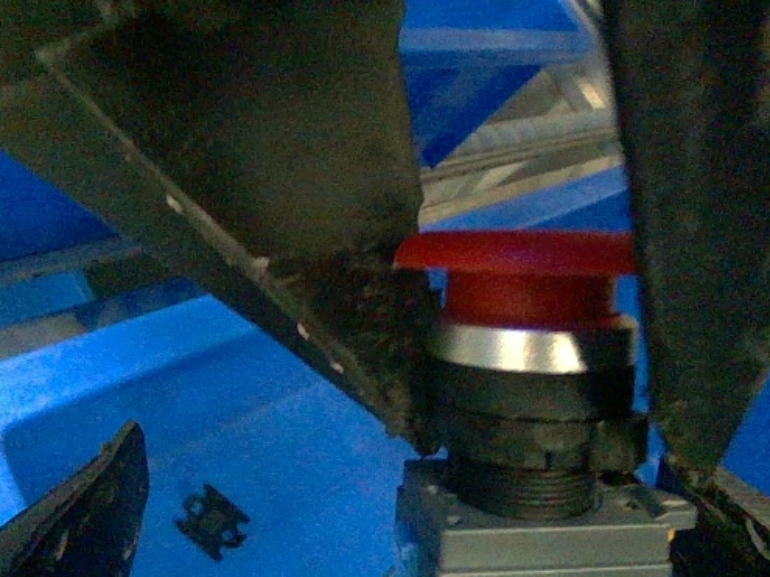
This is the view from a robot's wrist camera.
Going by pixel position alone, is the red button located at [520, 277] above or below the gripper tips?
above
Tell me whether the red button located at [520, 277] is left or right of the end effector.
right
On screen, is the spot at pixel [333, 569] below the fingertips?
yes
